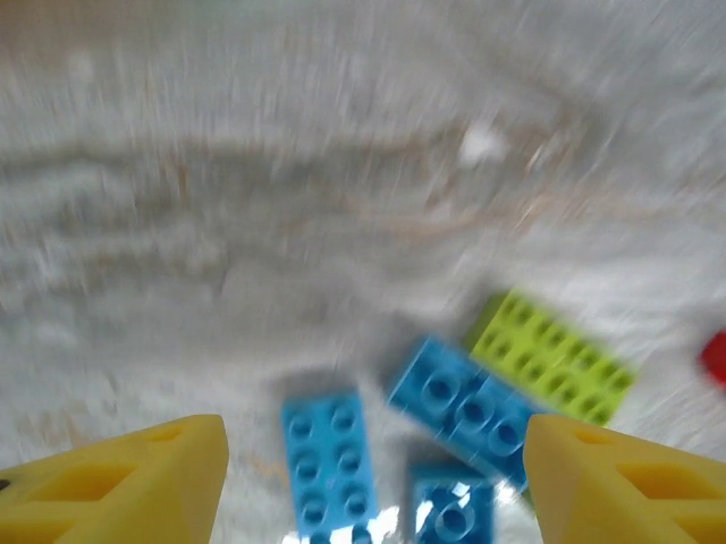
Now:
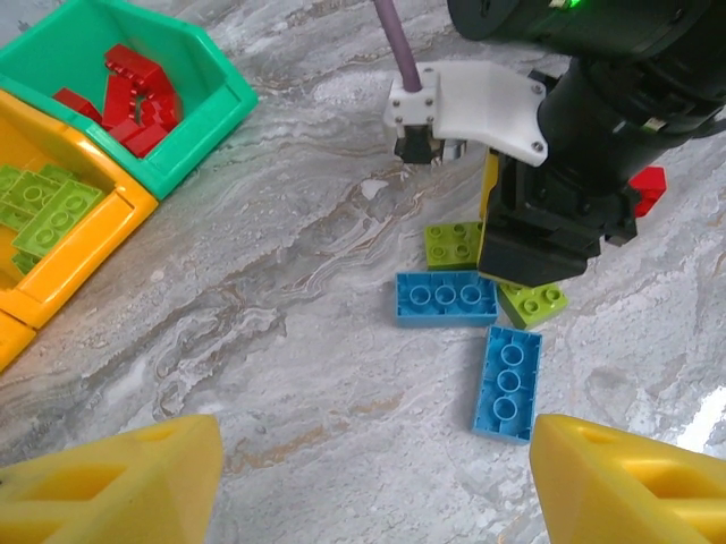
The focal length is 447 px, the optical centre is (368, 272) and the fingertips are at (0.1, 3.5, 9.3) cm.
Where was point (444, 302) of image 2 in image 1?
[462, 427]
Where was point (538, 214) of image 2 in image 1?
out of view
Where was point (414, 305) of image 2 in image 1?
[420, 405]
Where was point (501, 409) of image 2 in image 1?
out of view
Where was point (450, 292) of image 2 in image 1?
[477, 419]
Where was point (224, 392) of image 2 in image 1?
[88, 324]
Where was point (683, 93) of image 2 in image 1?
out of view
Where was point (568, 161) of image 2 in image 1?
out of view
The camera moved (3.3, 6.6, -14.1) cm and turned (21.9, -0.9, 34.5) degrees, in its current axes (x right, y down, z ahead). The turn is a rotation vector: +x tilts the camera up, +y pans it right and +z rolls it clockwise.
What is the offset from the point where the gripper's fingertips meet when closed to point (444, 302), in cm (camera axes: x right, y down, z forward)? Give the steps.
In image 1: (462, 427)
Lens distortion: small
With the camera's turn undone = (462, 427) rotated by (-21.9, 0.9, -34.5) degrees = (632, 538)
Shift in y = 538 − 302 = 236 px
Pixels from centre = 538 − 272 = 266 px
Depth = (focal length × move down − pixels from centre × move ahead) ÷ shift = (447 × 6.6 − 266 × (-14.1)) ÷ 236 = (2950.2 − (-3750.6)) ÷ 236 = 6700.8 ÷ 236 = 28.4 cm
Right of the camera = (x − centre x) × depth ÷ focal length = (444 − 368) × 28.4 ÷ 447 = 4.8 cm
Down from the camera = (y − centre y) × depth ÷ focal length = (302 − 272) × 28.4 ÷ 447 = 1.9 cm
Offset = (right, down, depth) − fingertips = (4.8, 1.9, 28.4) − (0.1, 3.5, 9.3) = (4.7, -1.6, 19.1) cm
Between the fingers? no
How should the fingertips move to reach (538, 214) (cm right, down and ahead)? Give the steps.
In image 1: out of view, so can't triangulate
Depth by eye ≈ 19.9 cm
Right of the camera = (x − centre x) × depth ÷ focal length = (538 − 368) × 19.9 ÷ 447 = 7.6 cm
Down from the camera = (y − centre y) × depth ÷ focal length = (214 − 272) × 19.9 ÷ 447 = -2.6 cm
Offset = (right, down, depth) − fingertips = (7.6, -2.6, 19.9) − (0.1, 3.5, 9.3) = (7.5, -6.1, 10.6) cm
Between the fingers? no
